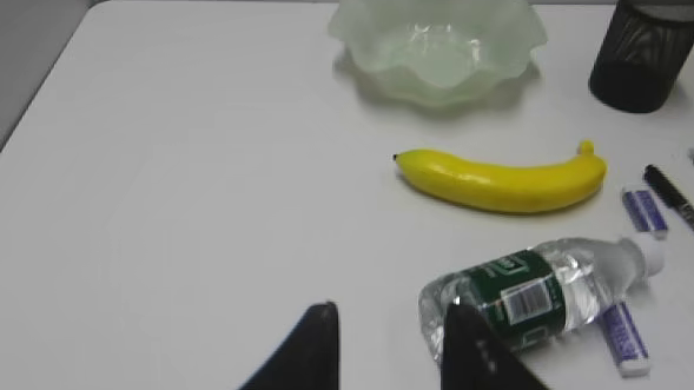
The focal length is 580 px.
What's the approach-axis offset to the eraser near (619,329) from the fingertips? 0.238 m.
After a 0.2 m push forward along its pointing axis, is the end effector still shy of the banana? yep
How far do I need to slide sideways to line up with the eraser near (619,329)? I'd say 0.162 m right.
